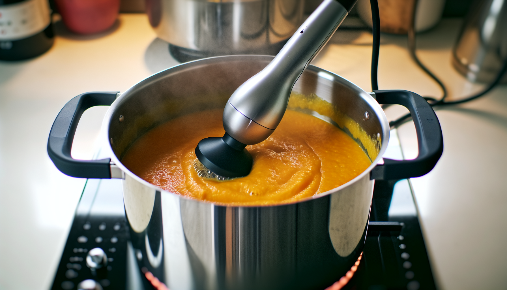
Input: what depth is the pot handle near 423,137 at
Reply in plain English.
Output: Approximately 499 mm.
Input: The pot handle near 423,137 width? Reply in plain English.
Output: Around 62 mm across.
